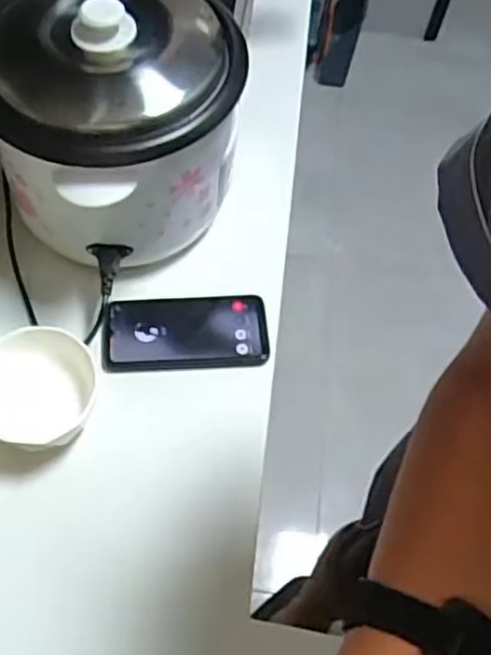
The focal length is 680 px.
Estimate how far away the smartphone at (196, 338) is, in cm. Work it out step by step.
Edge pixels: (102, 338), (268, 331)
Physical span across the view ≈ 17.1 cm
Span in the image = √((268 - 102)² + (338 - 331)²) = 166 px
Depth = focal length · physical span / span in the image = 680 · 17.1 / 166 = 70.0 cm
